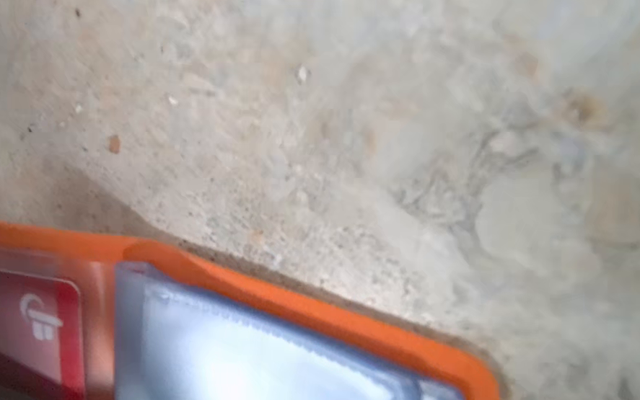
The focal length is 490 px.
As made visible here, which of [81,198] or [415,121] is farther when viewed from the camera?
[81,198]

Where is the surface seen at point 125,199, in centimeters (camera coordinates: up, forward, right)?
(-0.1, 10.5, -4.3)

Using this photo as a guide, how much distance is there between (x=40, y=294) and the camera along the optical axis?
0.318 feet

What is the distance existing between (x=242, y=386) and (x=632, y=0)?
77 millimetres

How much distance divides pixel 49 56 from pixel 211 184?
0.164ft

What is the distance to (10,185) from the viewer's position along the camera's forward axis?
124 millimetres

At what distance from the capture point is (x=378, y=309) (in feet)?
0.265

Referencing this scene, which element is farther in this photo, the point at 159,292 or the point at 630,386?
the point at 159,292

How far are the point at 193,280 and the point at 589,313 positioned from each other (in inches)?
2.70

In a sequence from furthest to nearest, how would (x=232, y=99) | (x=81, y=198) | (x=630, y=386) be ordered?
(x=81, y=198) → (x=232, y=99) → (x=630, y=386)

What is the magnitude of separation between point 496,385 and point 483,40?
0.046m

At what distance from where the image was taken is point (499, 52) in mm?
70

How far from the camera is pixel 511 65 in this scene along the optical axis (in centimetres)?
6.9

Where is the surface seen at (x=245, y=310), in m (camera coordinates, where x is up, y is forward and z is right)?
(-0.020, 0.088, -0.014)

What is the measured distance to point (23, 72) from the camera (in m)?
0.115

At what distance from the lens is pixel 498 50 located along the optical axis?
7.0 cm

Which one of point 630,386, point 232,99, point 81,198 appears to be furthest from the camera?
point 81,198

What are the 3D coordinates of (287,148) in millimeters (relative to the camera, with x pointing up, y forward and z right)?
(7, 86, -6)

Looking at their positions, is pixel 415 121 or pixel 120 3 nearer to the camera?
pixel 415 121

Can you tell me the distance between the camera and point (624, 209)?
6.5cm

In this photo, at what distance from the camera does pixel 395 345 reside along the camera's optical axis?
0.079 metres

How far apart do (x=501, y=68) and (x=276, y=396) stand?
0.060 meters

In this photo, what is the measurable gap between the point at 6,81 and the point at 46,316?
5.7 cm
